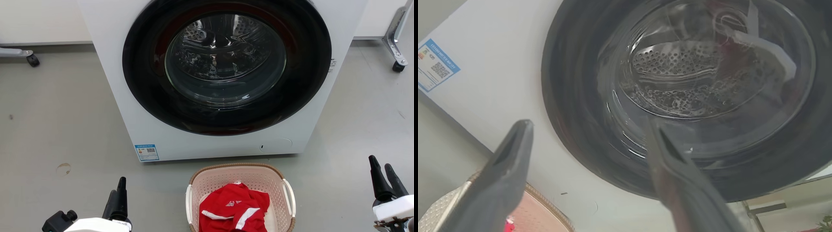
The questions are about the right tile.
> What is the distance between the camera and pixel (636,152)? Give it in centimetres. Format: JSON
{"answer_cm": 49.1}
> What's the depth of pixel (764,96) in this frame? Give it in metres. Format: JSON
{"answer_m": 0.459}
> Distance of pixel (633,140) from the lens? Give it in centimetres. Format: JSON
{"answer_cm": 49.3}
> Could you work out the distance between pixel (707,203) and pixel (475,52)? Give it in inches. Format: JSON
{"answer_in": 18.1}
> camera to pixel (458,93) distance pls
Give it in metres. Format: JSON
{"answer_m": 0.483}
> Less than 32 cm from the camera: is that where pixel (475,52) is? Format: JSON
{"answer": false}
